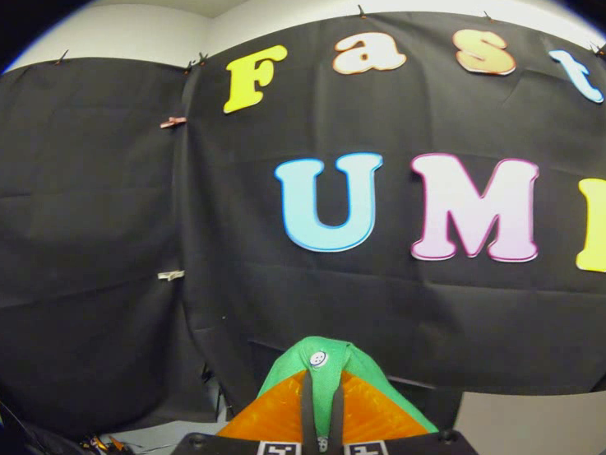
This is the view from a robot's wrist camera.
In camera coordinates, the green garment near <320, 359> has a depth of 5 inches.
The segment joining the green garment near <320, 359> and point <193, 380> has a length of 48 inches.
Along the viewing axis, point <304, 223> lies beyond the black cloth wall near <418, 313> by 6 inches.
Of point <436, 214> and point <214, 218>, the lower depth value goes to point <436, 214>.
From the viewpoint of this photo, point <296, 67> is 32 inches away.
